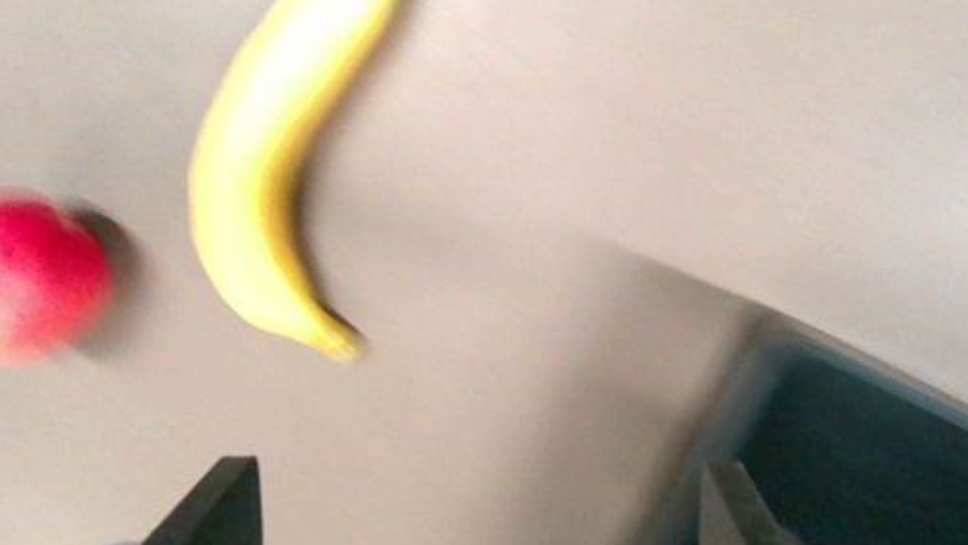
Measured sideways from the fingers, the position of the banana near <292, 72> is 9.3 centimetres left.
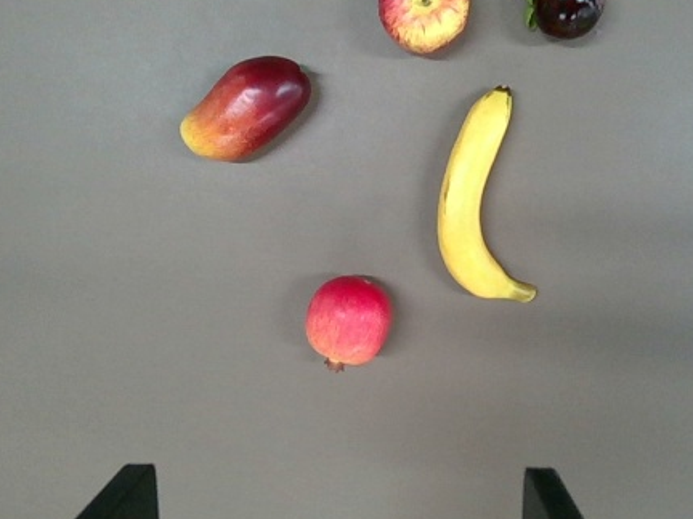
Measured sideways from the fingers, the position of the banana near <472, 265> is 9.2 centimetres right.
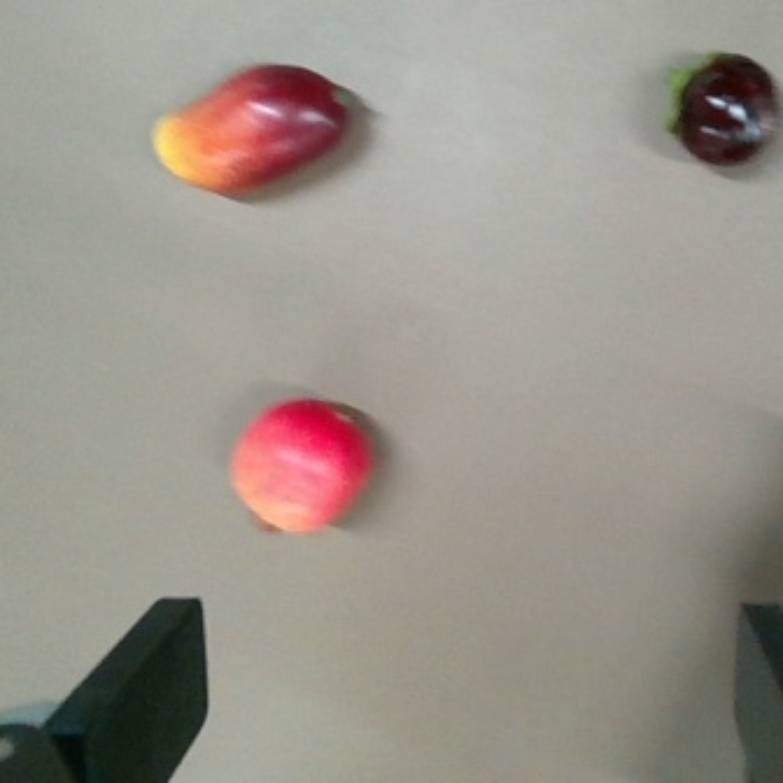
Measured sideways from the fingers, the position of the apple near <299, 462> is 12.2 centimetres left.
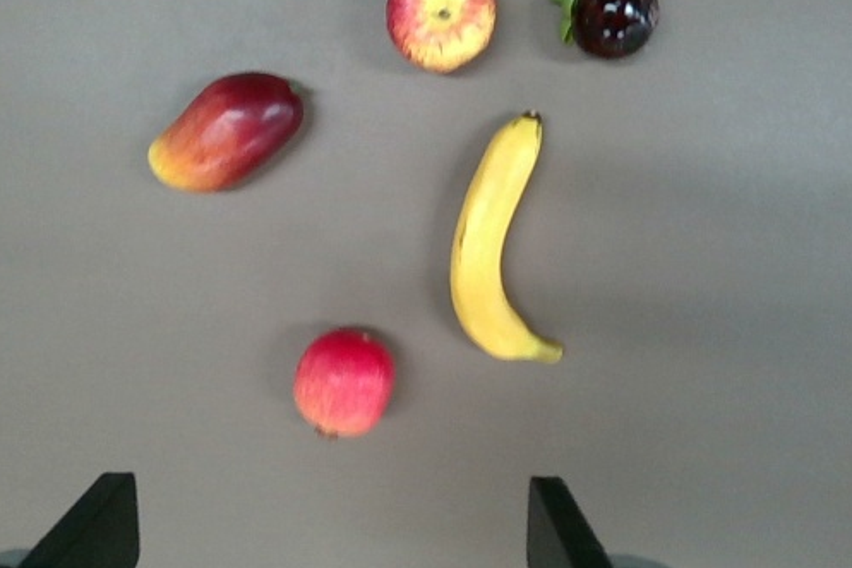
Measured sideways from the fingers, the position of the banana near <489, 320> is 9.6 centimetres right.
